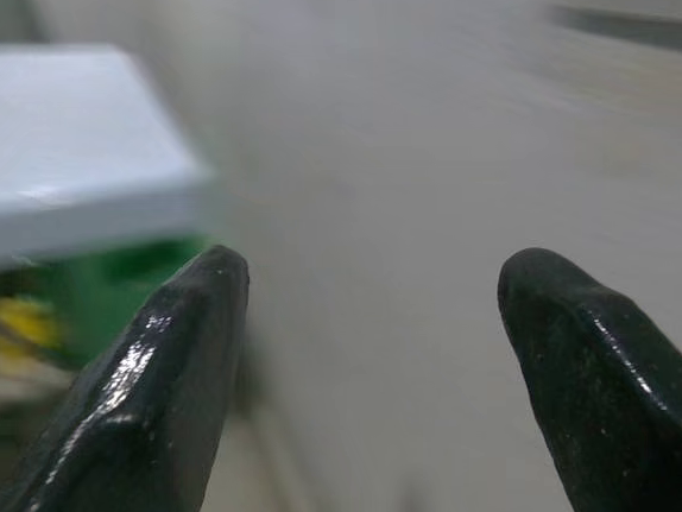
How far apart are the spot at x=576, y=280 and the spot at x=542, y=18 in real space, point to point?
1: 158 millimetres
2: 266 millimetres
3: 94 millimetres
1

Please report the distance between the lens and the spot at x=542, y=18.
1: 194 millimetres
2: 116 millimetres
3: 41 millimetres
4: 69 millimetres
1

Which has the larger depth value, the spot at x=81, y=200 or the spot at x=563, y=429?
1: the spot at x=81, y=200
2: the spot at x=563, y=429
1

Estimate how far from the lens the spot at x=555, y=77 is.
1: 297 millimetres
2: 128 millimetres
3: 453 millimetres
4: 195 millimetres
4

